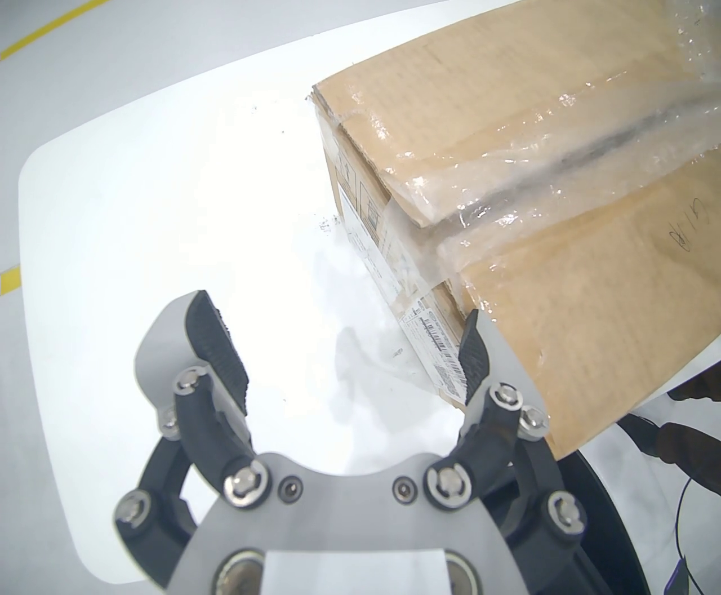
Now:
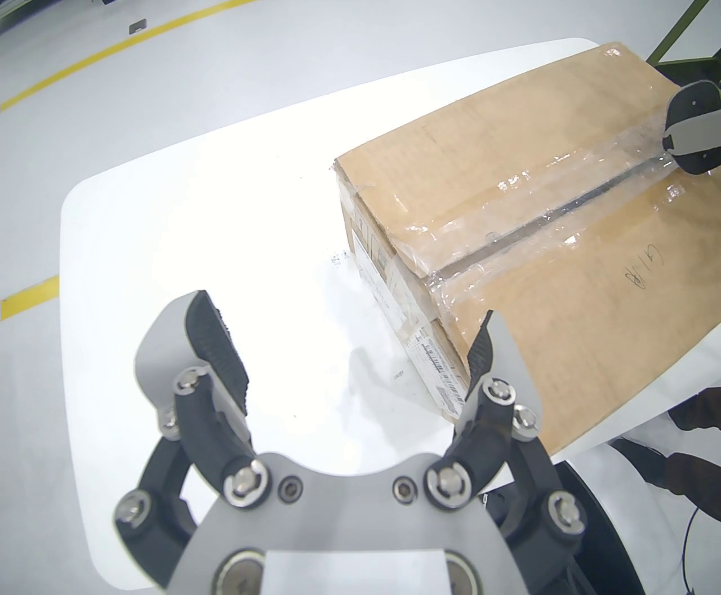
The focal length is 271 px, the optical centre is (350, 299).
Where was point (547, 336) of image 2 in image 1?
[580, 306]
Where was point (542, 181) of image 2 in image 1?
[574, 113]
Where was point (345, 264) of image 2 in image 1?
[334, 231]
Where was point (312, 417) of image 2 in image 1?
[298, 400]
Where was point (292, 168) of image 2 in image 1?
[271, 119]
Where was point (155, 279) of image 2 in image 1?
[118, 249]
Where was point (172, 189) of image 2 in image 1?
[134, 146]
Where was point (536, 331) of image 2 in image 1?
[567, 301]
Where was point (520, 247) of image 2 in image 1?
[548, 194]
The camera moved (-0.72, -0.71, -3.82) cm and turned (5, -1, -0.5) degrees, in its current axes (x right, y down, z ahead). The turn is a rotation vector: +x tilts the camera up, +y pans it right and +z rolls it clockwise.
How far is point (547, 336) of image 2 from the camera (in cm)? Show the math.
In image 1: (580, 306)
Lens distortion: too large to triangulate
Estimated depth ≈ 16.1 cm
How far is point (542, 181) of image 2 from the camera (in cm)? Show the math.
In image 1: (574, 113)
Lens distortion: too large to triangulate
Estimated depth ≈ 18.4 cm
